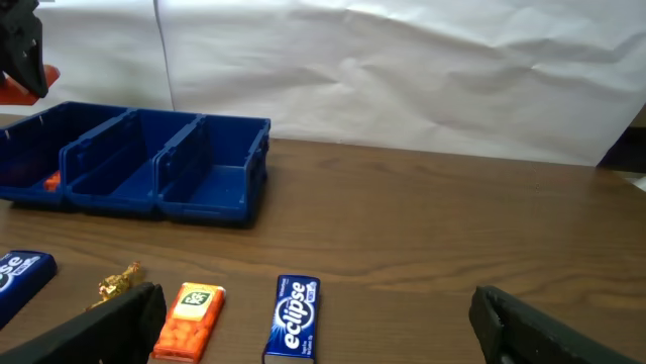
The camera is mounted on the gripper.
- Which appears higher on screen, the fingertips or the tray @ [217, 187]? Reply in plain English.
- In the photo, the tray @ [217, 187] appears higher than the fingertips.
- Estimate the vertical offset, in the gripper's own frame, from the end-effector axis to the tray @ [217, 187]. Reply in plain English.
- The TCP, moving up or down in the tool frame to center on the tray @ [217, 187], needs to go 6 inches down.
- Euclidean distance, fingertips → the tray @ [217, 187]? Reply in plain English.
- The tray @ [217, 187] sits 15 inches from the gripper's fingertips.
